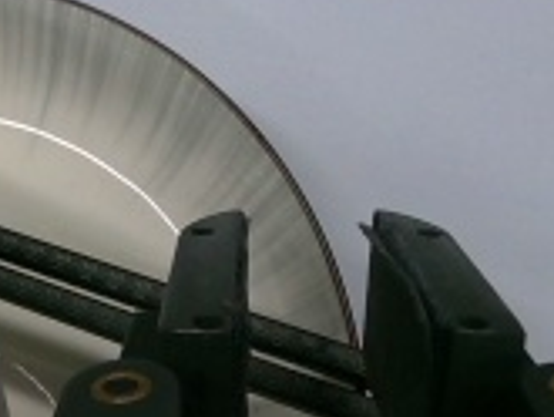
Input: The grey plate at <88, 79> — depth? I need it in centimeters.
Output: It's roughly 15.5 centimeters from the lens.
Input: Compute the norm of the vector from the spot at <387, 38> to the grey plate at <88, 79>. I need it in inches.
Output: I'd say 3.2 inches.
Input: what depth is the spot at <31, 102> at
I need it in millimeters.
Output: Approximately 159 millimeters.
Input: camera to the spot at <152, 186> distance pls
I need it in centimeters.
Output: Somewhere near 15.5 centimeters.
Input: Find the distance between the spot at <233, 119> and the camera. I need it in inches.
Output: 5.6 inches.
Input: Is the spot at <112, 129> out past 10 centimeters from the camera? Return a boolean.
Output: True
